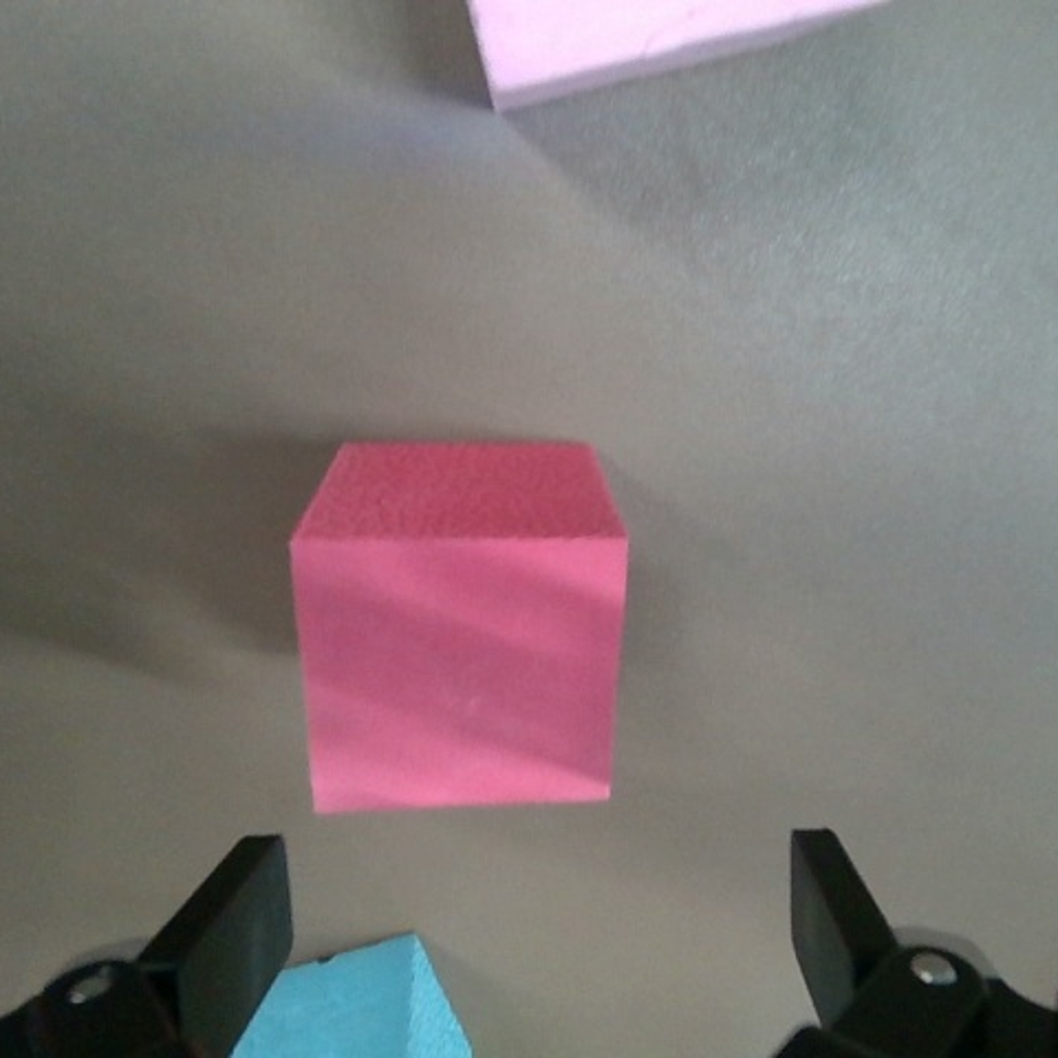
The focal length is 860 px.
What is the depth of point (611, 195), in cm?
18.5
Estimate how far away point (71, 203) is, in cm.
17.3
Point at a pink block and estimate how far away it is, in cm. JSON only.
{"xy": [457, 567], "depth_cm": 15.1}
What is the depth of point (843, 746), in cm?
25.1
